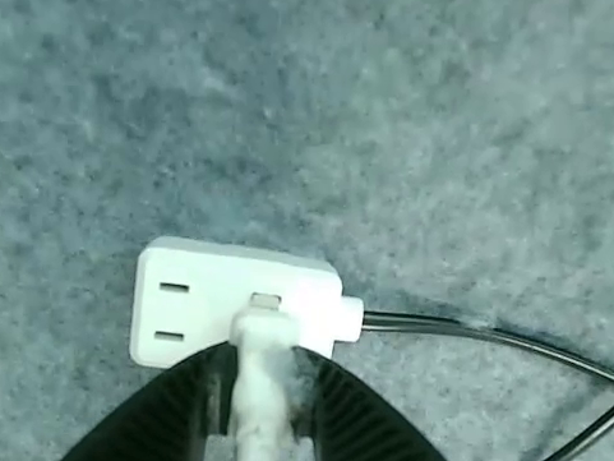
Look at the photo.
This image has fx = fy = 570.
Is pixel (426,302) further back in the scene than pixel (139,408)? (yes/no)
Yes.

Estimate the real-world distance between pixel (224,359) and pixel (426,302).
97 mm.

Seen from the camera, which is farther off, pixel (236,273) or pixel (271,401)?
Pixel (236,273).

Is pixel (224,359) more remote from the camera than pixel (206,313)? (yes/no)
No.

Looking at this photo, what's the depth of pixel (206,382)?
112 mm.

